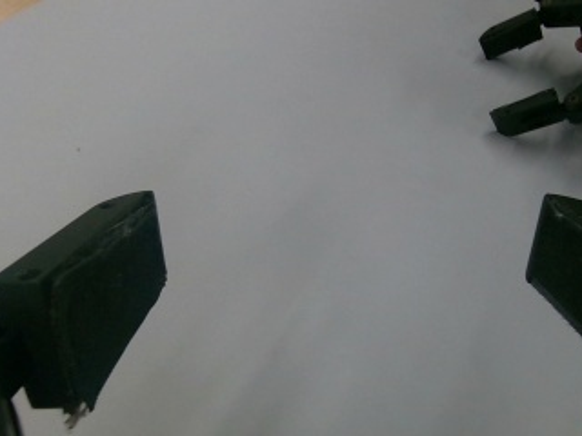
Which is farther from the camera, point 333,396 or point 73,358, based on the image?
point 333,396

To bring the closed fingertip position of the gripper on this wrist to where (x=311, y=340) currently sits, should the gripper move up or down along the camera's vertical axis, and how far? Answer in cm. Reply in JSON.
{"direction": "down", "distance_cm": 5.5}

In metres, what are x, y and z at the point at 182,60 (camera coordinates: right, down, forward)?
(-0.077, -0.114, 0.290)

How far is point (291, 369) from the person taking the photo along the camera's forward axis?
194 mm

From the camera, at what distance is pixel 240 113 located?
0.882 ft

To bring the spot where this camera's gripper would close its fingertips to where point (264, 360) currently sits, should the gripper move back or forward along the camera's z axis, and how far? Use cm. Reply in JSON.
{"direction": "forward", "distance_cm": 8.3}

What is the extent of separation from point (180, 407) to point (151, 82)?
20.9cm

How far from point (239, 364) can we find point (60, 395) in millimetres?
136

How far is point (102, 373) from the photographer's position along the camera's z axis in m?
0.073

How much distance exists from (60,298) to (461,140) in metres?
0.262

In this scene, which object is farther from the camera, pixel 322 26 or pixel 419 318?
pixel 322 26

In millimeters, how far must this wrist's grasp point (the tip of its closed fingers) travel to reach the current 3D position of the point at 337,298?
105

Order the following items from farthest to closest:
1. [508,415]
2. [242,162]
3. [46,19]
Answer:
[46,19], [242,162], [508,415]

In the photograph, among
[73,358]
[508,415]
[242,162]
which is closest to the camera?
[73,358]

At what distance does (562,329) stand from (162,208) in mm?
236

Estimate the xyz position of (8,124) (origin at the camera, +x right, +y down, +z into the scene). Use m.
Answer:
(-0.175, -0.058, 0.257)

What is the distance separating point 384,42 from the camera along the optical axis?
30.6cm

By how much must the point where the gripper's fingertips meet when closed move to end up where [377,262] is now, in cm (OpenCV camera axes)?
(3.1, 1.8, 10.9)

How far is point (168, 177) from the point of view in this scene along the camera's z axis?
243 millimetres

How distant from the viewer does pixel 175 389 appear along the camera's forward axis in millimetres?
188

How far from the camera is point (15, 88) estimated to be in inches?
10.70

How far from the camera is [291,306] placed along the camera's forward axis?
208 millimetres

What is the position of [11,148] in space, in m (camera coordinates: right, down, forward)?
(-0.167, -0.042, 0.249)

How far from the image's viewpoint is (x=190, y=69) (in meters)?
0.286

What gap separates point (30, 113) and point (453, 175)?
0.275m

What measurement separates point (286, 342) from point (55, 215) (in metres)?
0.147

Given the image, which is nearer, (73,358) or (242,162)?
(73,358)
